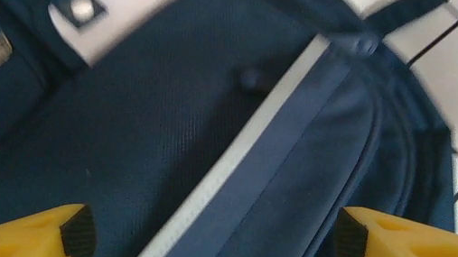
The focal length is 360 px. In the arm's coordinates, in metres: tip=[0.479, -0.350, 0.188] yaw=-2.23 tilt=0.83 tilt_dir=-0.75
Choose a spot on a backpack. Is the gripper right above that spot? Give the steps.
Backpack: pixel (219, 174)
Going straight down, the gripper lands at: (194, 226)
Error right in the image ≈ 0.012 m
Error up in the image ≈ 0.024 m
Image right, in the arm's axes = (cos(yaw), sin(yaw)) = (cos(-2.23), sin(-2.23)) = (-0.612, -0.790)
Image up, in the arm's axes = (-sin(yaw), cos(yaw)) = (0.790, -0.612)
Move = error right × image right + error up × image up = 0.012 × (-0.612, -0.790) + 0.024 × (0.790, -0.612) = (0.012, -0.024) m
Goal = tip + move = (0.479, -0.350) + (0.012, -0.024) = (0.491, -0.374) m
Distance to move = √(0.012² + (-0.024)²) = 0.027 m
Lined up (within 0.02 m)? 0.027 ≥ 0.02, so no
